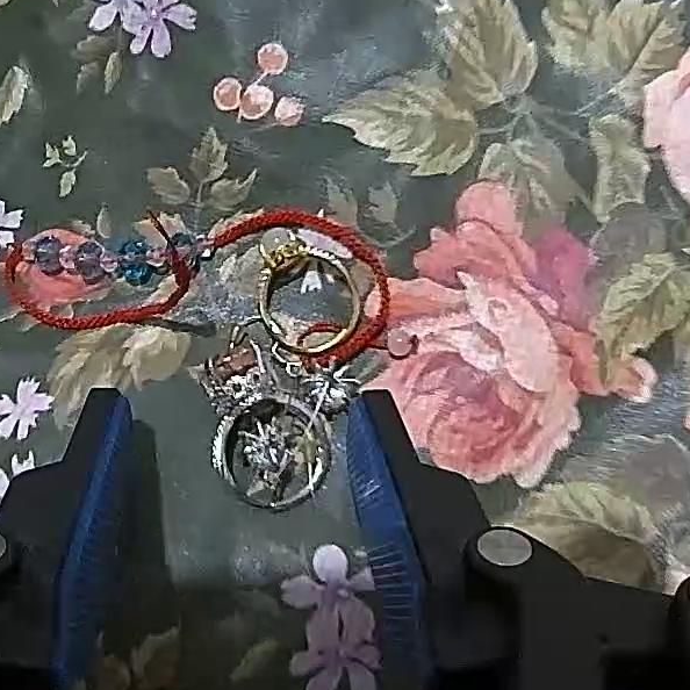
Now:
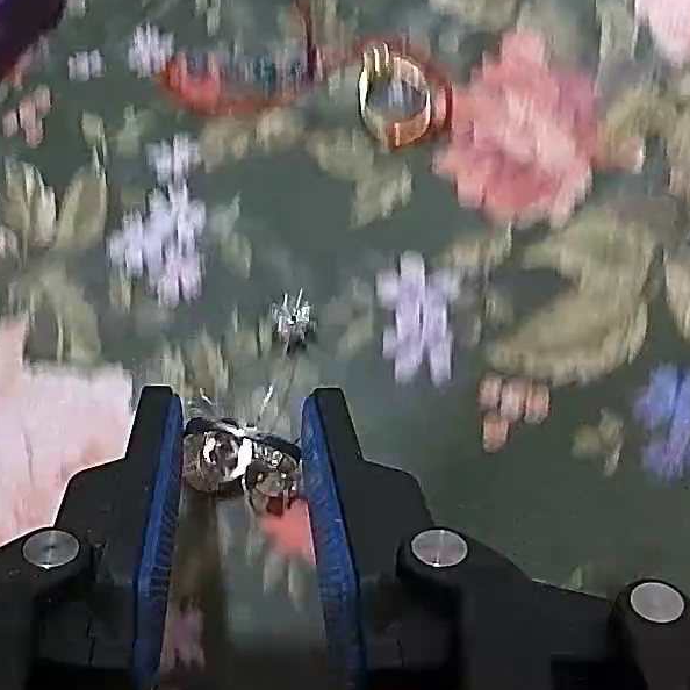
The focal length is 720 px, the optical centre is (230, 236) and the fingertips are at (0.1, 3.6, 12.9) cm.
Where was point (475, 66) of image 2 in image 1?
[421, 238]
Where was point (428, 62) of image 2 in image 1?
[354, 237]
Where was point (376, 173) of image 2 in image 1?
[285, 412]
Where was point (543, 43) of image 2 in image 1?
[515, 193]
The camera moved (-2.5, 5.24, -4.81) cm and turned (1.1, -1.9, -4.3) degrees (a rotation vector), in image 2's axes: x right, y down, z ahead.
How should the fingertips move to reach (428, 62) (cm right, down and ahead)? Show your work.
Same point in image 1: (354, 237)
Lens distortion: small
Without the rotation = (354, 237) rotated by (-1.1, 1.9, 4.3) degrees = (378, 261)
Parallax in y = 261 - 62 = 199 px
Pixels from centre = 261 - 236 = 25 px
Depth = (focal length * move down - pixels from centre * move ahead) / parallax = (720 * 5.24 - 25 * (-4.81)) / 199 = (3772.8 - (-120.25)) / 199 = 3893.05 / 199 = 19.6 cm
Right of the camera ≈ 5.6 cm
Down from the camera ≈ -5.0 cm
From the fingertips = (right, down, depth) - fingertips = (5.6, -5.0, 19.6) - (0.1, 3.6, 12.9) = (5.5, -8.6, 6.7) cm
Between the fingers? no
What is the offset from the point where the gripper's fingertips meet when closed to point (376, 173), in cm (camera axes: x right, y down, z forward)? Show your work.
Same point in image 1: (285, 412)
Lens distortion: small
Without the rotation = (285, 412) rotated by (-1.1, 1.9, 4.3) degrees = (295, 432)
Parallax in y = 432 - 173 = 259 px
Pixels from centre = 432 - 236 = 196 px
Depth = (focal length * move down - pixels from centre * move ahead) / parallax = (720 * 5.24 - 196 * (-4.81)) / 259 = (3772.8 - (-942.76)) / 259 = 4715.56 / 259 = 18.2 cm
Right of the camera = (x - centre x) * depth / focal length = (376 - 230) * 18.2 / 720 = 3.7 cm
Down from the camera = (y - centre y) * depth / focal length = (173 - 236) * 18.2 / 720 = -1.6 cm
From the fingertips = (right, down, depth) - fingertips = (3.7, -1.6, 18.2) - (0.1, 3.6, 12.9) = (3.6, -5.2, 5.3) cm
Between the fingers? no
